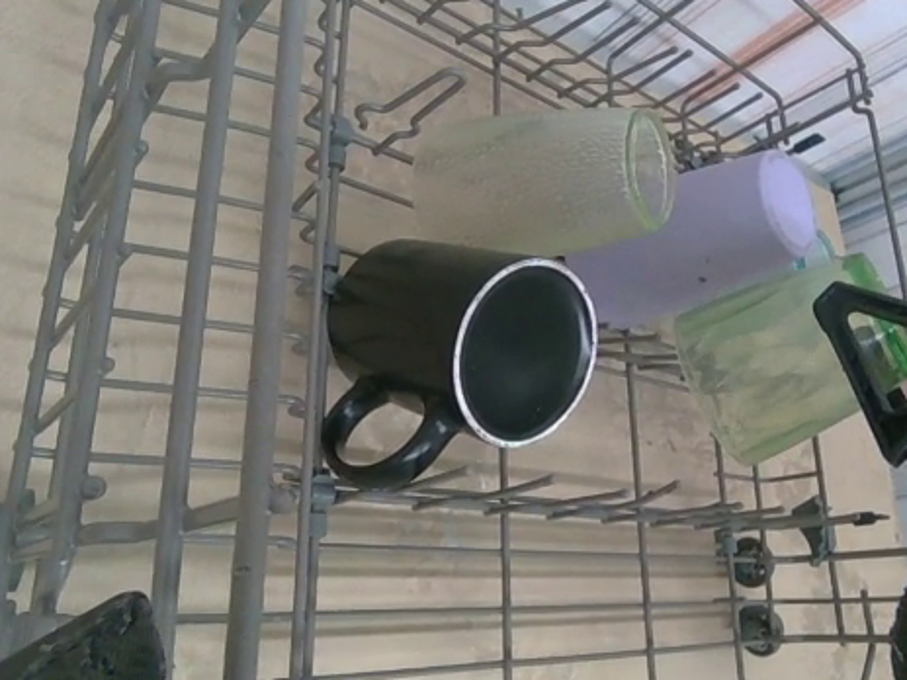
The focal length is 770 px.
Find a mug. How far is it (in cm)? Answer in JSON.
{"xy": [475, 339], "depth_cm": 30.2}
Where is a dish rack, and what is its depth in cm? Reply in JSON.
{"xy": [245, 6], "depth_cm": 17.7}
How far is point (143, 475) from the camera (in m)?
0.32
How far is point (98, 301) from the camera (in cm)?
17.9
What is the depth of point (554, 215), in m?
0.36
